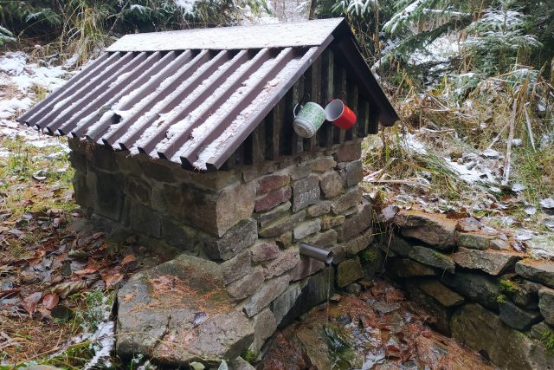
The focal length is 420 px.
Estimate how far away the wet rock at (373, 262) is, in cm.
411.3
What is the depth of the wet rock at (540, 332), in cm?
314.3
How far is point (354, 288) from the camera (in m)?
3.967
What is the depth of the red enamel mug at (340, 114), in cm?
287.1
